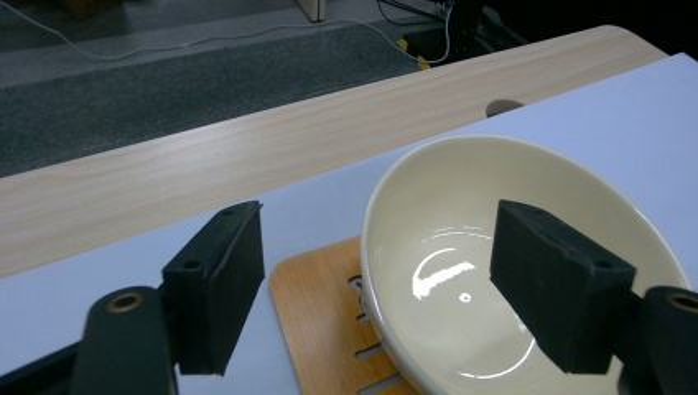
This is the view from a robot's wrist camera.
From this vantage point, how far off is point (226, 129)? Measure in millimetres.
I'd say 271 mm.
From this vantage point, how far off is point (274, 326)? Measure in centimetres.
17.2 cm.
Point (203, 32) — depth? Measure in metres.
The camera is 1.413 m from point (203, 32).
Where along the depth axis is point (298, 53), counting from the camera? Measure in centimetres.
The camera is 139.2 cm from point (298, 53).
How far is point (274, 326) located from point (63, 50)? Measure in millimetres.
Just about 1578 mm.
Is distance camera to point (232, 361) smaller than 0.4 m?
yep
